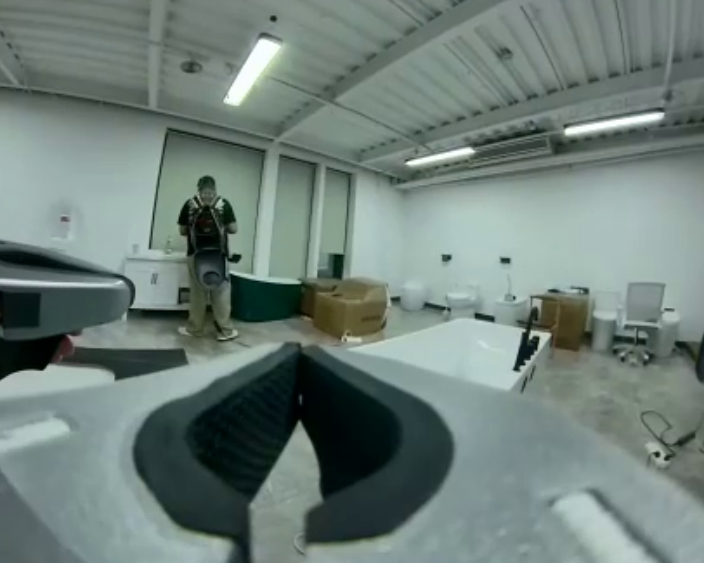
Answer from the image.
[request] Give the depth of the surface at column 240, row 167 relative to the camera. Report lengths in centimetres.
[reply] 353.3cm
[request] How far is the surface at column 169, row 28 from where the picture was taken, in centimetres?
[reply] 120.6cm
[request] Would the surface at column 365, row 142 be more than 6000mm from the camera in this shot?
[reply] No
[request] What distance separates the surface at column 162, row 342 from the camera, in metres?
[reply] 2.188m
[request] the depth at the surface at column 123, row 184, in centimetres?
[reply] 239.4cm
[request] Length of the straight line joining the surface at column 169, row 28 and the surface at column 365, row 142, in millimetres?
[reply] 3446mm
